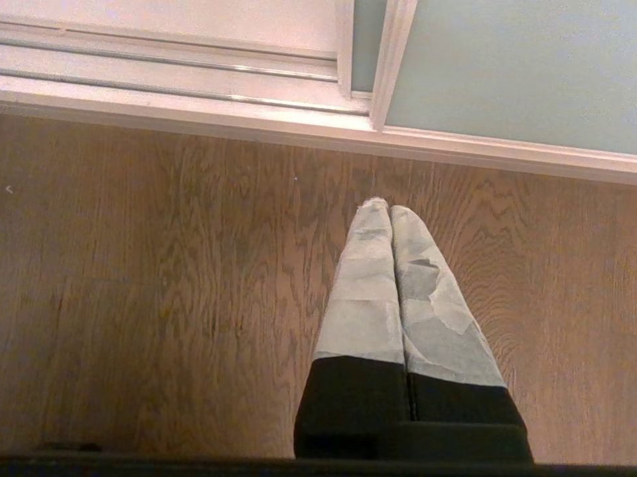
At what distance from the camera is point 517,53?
0.337m

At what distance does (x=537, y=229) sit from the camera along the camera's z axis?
629 millimetres

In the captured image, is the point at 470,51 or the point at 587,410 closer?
the point at 470,51

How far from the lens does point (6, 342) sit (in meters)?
0.633

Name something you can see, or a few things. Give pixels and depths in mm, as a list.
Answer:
- sliding wardrobe door (570, 72): 356 mm

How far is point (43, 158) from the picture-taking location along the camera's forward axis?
2.141 ft

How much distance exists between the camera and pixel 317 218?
631 millimetres

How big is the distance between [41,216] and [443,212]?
59.1 cm

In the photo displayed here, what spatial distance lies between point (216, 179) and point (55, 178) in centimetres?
23.6

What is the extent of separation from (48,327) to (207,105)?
1.283ft

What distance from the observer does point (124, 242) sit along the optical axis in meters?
0.638

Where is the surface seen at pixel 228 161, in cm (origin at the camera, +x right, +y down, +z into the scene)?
(-13.1, -11.3, 64.1)

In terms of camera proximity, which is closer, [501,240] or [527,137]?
[527,137]

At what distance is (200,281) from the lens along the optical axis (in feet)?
2.066

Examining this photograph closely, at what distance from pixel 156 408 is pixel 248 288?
0.213 m

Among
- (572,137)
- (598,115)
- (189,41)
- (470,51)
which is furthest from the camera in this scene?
(189,41)

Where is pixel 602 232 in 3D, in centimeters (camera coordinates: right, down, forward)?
(44.1, -1.0, 62.8)

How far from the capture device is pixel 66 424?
0.621 m
